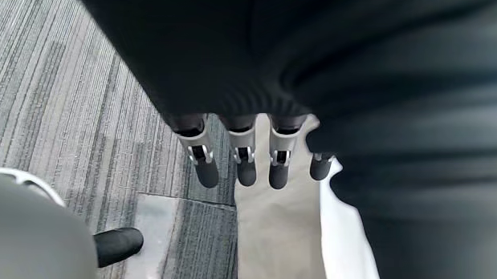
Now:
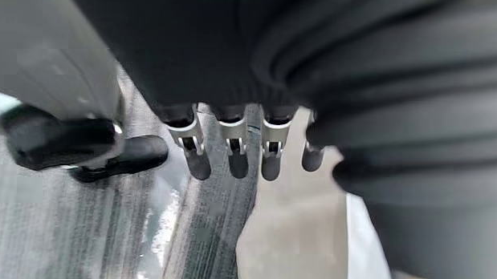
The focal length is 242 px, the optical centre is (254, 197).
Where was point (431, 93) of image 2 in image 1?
on the gripper
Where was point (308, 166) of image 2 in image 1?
on the gripper
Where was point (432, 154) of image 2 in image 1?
on the gripper
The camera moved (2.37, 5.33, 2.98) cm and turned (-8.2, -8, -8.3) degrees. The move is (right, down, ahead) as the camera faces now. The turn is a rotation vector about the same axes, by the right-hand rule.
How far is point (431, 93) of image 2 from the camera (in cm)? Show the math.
In image 1: it moves with the camera, so can't triangulate
Estimated depth ≈ 4.8 cm
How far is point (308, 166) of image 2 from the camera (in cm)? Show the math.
In image 1: it moves with the camera, so can't triangulate
Estimated depth ≈ 15.3 cm
